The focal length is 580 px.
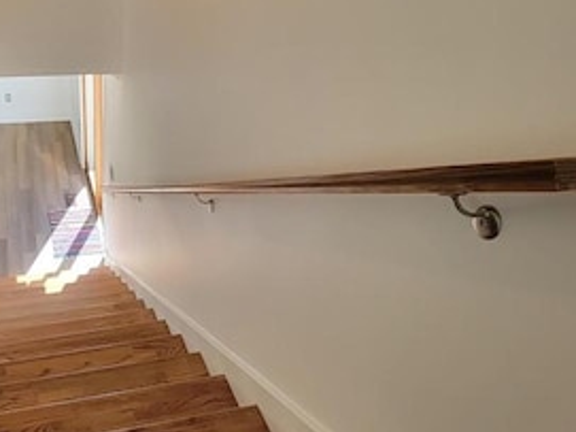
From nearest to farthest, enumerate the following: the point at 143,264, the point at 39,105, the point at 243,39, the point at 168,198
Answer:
1. the point at 243,39
2. the point at 168,198
3. the point at 143,264
4. the point at 39,105

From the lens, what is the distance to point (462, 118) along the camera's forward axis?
100 cm

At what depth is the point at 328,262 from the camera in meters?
1.48

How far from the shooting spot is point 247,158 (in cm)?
190

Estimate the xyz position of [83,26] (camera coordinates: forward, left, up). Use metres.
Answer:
(3.60, 1.35, 1.24)

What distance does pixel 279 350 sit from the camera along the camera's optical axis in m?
1.77

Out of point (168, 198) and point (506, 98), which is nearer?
point (506, 98)

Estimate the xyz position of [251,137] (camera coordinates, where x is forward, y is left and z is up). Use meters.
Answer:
(1.85, 0.13, 0.25)

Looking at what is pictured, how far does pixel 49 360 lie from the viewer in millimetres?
2296

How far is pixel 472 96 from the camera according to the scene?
0.98 metres

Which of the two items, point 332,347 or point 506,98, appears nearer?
point 506,98

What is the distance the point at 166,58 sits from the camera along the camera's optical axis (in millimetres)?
2816

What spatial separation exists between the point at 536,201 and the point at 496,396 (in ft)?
1.12

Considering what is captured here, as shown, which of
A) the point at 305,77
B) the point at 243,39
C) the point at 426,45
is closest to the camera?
the point at 426,45

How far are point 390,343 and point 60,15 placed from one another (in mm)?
3175

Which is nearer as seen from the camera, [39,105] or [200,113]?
[200,113]

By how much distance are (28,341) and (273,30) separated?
2054 millimetres

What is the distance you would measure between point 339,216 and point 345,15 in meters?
0.44

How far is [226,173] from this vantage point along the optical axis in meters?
2.12

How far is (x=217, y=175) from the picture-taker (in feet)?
7.26

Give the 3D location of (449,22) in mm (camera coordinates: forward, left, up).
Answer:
(1003, -242, 308)

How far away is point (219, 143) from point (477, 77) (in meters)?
1.32

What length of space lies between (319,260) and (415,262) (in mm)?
381
